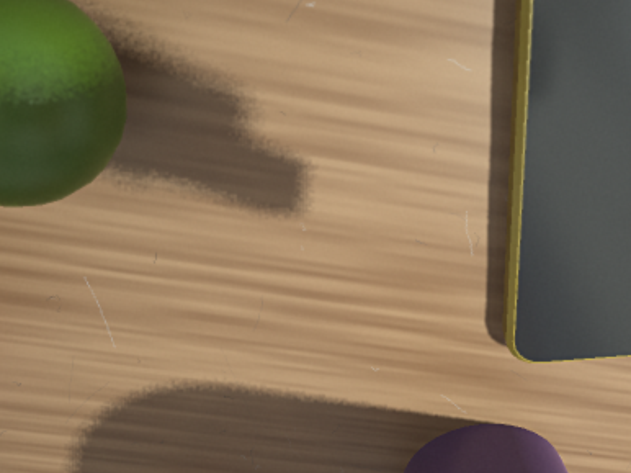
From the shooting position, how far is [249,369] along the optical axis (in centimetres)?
20.3

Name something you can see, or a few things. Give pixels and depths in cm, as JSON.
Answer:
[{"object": "ball", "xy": [2, 90], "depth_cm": 12.3}]

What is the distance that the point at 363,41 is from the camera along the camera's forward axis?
0.515ft

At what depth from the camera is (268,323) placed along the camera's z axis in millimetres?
195

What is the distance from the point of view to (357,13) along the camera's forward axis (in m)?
0.154

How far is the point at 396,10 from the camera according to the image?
0.504ft

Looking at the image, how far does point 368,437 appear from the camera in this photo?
216 mm

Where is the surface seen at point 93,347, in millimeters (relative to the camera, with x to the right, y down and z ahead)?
(-62, 31, 201)

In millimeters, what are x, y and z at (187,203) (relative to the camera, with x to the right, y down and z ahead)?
(-31, -8, 178)

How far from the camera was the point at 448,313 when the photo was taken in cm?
19.2

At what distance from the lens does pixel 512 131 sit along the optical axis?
16.2 cm
